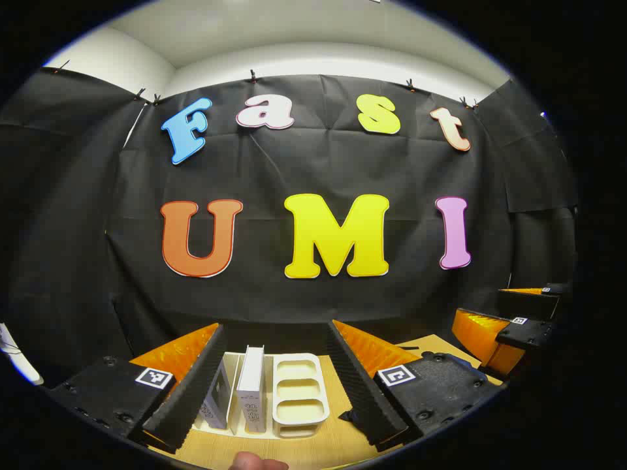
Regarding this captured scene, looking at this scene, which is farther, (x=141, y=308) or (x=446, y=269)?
(x=446, y=269)

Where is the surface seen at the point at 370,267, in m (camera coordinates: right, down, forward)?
(0.185, 0.115, 0.641)

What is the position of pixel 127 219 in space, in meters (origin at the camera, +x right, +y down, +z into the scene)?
(-0.628, -0.068, 0.496)

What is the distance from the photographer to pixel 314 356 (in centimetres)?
37.9

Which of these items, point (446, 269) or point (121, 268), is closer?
point (121, 268)

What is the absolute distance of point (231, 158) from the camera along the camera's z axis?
599 mm

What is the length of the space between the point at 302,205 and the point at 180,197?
0.394 metres

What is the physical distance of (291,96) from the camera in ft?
2.156

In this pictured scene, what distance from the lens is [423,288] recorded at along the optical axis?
65.6 centimetres

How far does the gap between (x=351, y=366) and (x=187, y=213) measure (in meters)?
0.641

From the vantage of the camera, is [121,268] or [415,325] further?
[415,325]

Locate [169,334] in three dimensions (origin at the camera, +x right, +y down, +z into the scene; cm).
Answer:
(-49.5, 41.1, 52.4)

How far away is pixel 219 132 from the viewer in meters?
0.596

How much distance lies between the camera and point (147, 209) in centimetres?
52.3

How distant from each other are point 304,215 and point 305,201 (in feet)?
0.165

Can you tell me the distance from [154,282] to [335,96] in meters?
1.058

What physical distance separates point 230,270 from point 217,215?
0.194m

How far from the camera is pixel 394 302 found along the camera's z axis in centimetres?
64.6

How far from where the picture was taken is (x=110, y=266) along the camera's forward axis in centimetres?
45.6

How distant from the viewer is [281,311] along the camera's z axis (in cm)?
59.2

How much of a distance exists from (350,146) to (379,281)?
52.5cm
